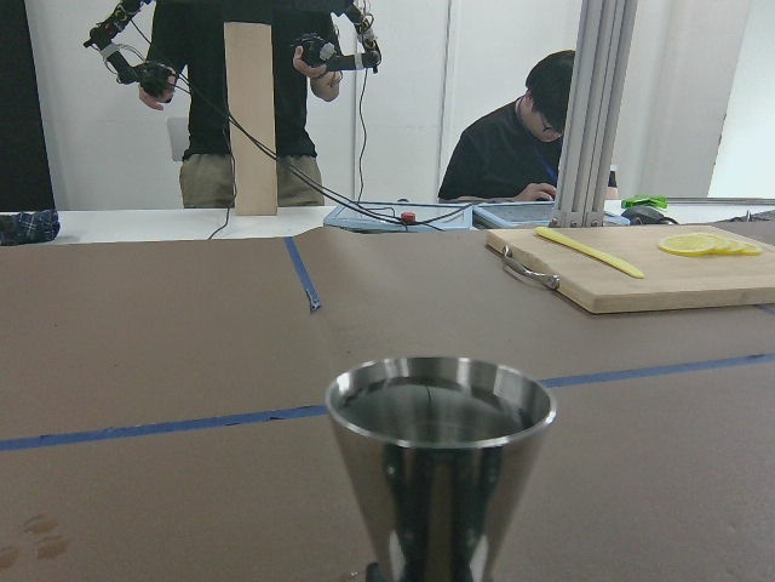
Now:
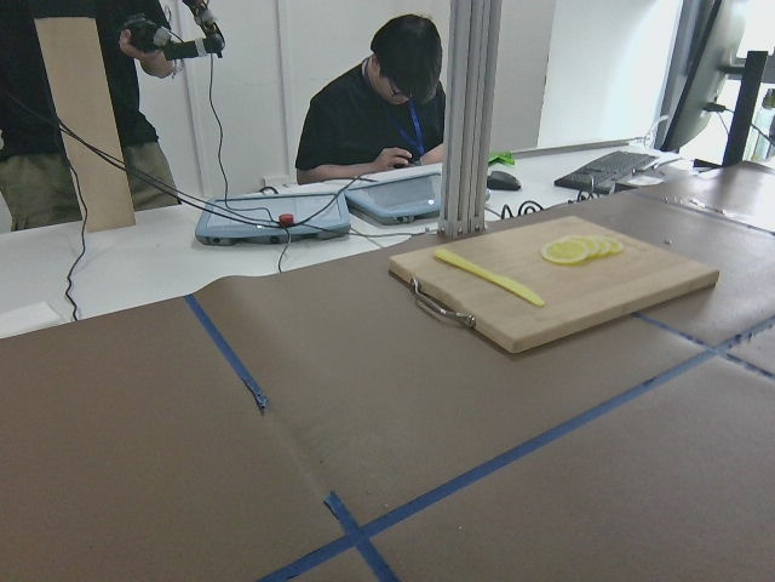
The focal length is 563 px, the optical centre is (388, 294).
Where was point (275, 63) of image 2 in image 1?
[439, 110]
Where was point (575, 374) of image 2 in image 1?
[661, 337]
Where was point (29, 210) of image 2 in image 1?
[197, 200]
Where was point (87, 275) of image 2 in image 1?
hidden
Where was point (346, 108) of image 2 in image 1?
[496, 142]
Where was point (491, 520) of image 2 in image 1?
hidden
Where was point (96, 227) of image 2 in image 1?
[243, 212]
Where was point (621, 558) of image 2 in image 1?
[653, 484]
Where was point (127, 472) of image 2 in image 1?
[173, 329]
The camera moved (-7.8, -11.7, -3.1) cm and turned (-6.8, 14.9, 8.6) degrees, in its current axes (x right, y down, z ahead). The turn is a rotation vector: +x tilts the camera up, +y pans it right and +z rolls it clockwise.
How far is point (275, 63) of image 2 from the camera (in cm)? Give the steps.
In image 1: (439, 110)
Lens distortion: small
With the camera's turn undone = (439, 110) rotated by (6.8, -14.9, -8.6) degrees = (255, 34)
Disparity in y = 34 - 63 = -29 px
Pixels from centre = 34 - 294 = -260 px
Depth = (focal length × move down - pixels from centre × move ahead) / disparity = (563 × (-11.7) - (-260) × (-3.1)) / (-29) = (-6587.1 - 806) / (-29) = -7393.1 / (-29) = 254.9 cm
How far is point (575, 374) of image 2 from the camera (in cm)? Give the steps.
In image 1: (661, 337)
Lens distortion: small
With the camera's turn undone = (661, 337) rotated by (6.8, -14.9, -8.6) degrees = (496, 242)
Disparity in y = 242 - 374 = -132 px
Pixels from centre = 242 - 294 = -52 px
Depth = (focal length × move down - pixels from centre × move ahead) / disparity = (563 × (-11.7) - (-52) × (-3.1)) / (-132) = (-6587.1 - 161.2) / (-132) = -6748.3 / (-132) = 51.1 cm
